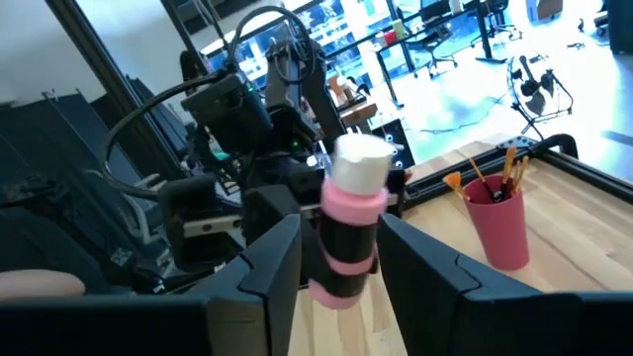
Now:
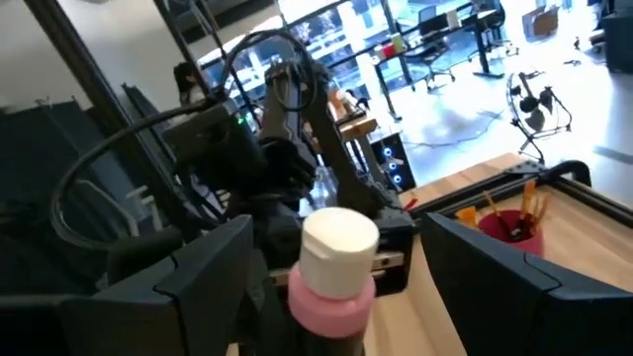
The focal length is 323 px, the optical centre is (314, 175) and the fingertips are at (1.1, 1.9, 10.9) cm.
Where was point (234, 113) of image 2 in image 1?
[245, 82]
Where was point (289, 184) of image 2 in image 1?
[293, 148]
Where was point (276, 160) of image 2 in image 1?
[281, 126]
